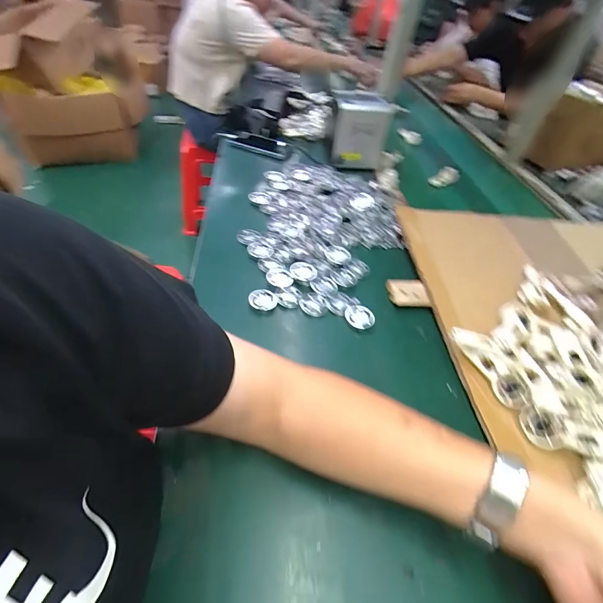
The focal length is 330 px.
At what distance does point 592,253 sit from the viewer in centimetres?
65.0

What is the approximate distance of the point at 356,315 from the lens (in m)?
0.496

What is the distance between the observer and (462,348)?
435 millimetres

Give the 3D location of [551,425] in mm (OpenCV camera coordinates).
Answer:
(274, 136, 366)

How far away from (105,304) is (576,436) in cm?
45.5

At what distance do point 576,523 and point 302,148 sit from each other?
3.095ft

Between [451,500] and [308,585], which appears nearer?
[451,500]

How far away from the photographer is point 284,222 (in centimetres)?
63.6

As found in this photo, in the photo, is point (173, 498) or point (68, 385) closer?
point (68, 385)

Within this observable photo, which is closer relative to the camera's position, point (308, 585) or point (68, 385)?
point (68, 385)

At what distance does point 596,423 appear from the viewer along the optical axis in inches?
14.28

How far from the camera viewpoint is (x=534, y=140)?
1.047m

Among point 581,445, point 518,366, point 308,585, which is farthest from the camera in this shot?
point 518,366

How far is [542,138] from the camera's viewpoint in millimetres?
1043

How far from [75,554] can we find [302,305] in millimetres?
366

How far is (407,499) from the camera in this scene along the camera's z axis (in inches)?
10.76

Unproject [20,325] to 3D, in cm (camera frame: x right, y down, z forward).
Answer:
(-13.1, 1.1, 15.4)

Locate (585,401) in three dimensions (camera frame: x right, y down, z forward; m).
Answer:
(0.320, 0.112, 0.376)

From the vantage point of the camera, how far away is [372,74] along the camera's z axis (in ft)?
4.932

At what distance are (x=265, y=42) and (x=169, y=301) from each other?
138.3 centimetres

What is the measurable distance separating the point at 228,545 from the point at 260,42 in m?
1.517

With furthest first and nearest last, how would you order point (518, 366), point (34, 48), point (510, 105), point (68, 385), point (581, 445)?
point (34, 48), point (510, 105), point (518, 366), point (581, 445), point (68, 385)

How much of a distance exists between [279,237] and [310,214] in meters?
0.099
